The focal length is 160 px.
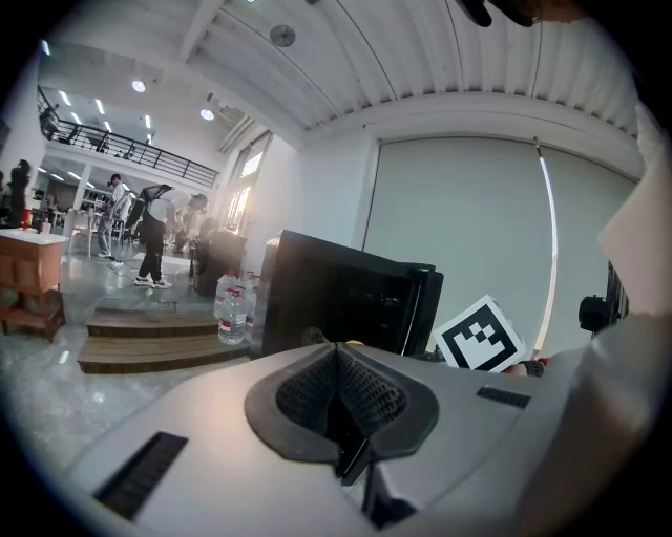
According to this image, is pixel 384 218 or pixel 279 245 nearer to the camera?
pixel 279 245

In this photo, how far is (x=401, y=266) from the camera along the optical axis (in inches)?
15.45

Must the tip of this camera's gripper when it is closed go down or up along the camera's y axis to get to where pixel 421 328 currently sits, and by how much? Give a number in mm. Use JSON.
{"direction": "down", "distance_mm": 116}

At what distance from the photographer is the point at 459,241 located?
1.197m

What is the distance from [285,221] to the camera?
2.195m

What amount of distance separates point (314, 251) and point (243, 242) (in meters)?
2.328

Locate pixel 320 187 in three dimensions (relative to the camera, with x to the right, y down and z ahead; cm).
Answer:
(-18.6, -98.5, 186.9)

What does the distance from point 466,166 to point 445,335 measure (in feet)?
6.224

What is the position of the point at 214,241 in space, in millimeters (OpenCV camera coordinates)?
(-1631, -326, 1843)

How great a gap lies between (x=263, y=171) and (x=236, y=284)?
2624 millimetres

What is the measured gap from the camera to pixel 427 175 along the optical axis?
1.382 metres

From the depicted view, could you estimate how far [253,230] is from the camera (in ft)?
9.002

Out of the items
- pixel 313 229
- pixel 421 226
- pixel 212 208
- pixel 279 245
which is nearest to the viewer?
pixel 279 245

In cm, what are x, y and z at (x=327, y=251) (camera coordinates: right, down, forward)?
(-1.6, -2.7, 28.9)

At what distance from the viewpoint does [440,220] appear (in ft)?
4.271

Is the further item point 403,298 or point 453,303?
point 453,303

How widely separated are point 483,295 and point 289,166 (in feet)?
10.112

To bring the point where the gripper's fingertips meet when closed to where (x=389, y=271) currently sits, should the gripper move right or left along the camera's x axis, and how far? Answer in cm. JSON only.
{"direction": "right", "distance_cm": 12.0}

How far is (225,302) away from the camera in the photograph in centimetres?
135.3

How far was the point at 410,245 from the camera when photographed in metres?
1.445

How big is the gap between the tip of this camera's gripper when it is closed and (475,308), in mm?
123

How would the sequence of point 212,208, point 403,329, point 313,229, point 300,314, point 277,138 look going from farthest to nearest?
point 212,208, point 277,138, point 313,229, point 300,314, point 403,329

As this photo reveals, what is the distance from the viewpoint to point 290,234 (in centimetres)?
25.4

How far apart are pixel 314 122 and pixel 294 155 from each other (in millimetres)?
639

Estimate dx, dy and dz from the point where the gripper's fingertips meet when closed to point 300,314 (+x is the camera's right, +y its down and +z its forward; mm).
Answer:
(-145, 137, 494)

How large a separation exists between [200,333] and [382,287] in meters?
1.786
